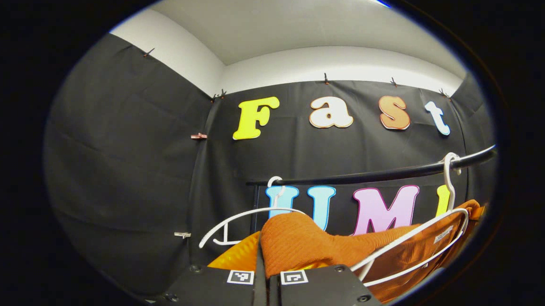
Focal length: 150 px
Operator: Guess how far the black rail @ x=367, y=176 is from the lens.
Robot: Approximately 196 mm.
Operator: Please identify which of the spot at pixel x=292, y=175 and the spot at pixel x=373, y=193 is nearest the camera.
Robot: The spot at pixel x=373, y=193.
Operator: how far away is the spot at pixel x=371, y=191 from the camera in this shot
Robot: Approximately 521 mm.
